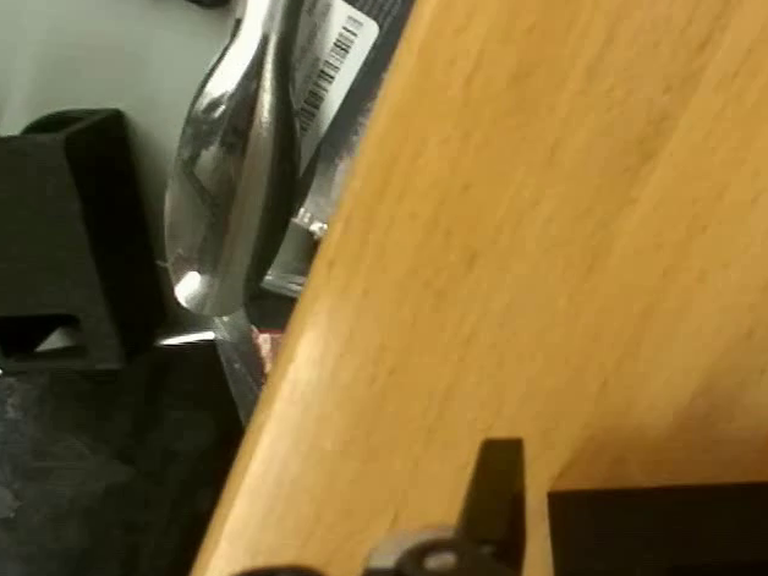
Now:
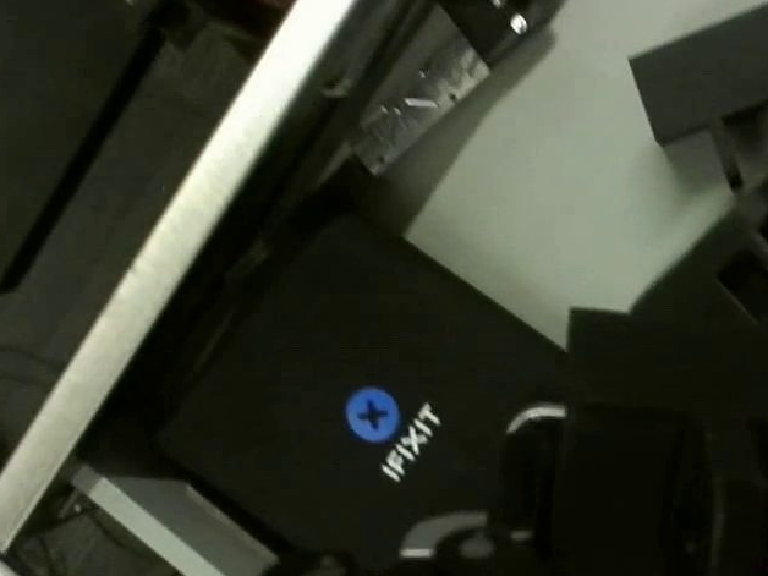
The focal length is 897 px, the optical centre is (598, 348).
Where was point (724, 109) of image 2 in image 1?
out of view
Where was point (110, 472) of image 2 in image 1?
out of view
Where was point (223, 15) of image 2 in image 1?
out of view
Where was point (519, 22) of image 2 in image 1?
out of view
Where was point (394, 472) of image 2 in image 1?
out of view
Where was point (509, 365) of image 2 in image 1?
out of view
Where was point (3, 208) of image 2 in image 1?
out of view
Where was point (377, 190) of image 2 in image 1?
out of view
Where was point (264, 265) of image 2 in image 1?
out of view
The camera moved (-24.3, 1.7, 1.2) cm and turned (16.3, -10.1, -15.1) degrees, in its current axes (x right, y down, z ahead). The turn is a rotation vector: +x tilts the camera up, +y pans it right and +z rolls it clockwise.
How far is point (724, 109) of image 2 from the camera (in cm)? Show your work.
Match in image 1: out of view, so can't triangulate
Estimated depth ≈ 31.9 cm
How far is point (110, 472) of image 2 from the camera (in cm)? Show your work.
Match in image 1: out of view, so can't triangulate
Estimated depth ≈ 36.5 cm
